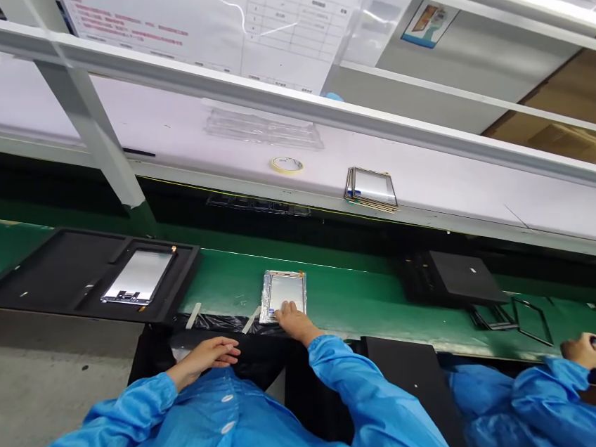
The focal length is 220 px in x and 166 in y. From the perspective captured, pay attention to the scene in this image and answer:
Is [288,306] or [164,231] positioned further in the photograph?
[164,231]

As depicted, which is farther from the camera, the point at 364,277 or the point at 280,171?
the point at 364,277

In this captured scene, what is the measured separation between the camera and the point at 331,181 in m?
0.589

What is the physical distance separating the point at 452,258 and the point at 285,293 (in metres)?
0.664

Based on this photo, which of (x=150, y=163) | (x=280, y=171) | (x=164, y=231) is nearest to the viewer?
(x=150, y=163)

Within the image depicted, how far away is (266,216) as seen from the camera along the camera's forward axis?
3.471 ft

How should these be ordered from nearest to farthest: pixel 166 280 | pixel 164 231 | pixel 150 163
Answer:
pixel 150 163 → pixel 166 280 → pixel 164 231

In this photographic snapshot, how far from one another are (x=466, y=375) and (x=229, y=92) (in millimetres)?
1413

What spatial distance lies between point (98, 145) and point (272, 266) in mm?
699

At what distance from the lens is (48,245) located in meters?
0.628

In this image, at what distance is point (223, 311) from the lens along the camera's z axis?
690 millimetres

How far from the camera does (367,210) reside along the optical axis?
584 millimetres

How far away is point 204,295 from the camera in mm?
718

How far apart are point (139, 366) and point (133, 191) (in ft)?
2.404

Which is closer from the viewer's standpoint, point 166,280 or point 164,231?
point 166,280

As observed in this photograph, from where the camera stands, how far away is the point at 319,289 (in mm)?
847

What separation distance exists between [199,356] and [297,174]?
57.8cm

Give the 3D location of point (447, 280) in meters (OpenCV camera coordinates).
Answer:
(0.513, 0.261, 0.797)

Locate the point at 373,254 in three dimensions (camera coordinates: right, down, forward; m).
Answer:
(0.393, 0.214, 1.178)

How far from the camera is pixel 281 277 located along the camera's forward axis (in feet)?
2.542

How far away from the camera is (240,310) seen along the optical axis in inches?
27.74

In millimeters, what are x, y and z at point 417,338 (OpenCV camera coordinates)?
(429, 548, 819)

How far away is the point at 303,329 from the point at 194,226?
724mm
